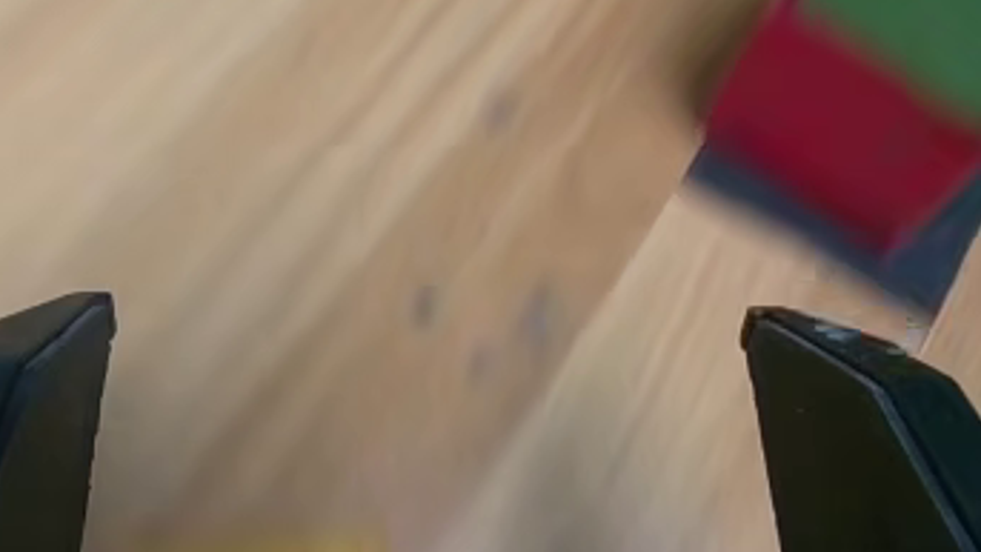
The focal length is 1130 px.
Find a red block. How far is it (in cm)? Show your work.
Location: (810, 110)
Edge pixels: (752, 33), (932, 213)
Span in pixels = √((932 - 752)² + (213 - 33)²) = 255 px
Physical span ≈ 4.2 cm
Depth = focal length × physical span / span in pixels = 1130 × 4.2 / 255 = 18.6 cm
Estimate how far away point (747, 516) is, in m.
0.174
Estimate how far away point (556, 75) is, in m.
0.211
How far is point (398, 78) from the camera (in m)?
0.210
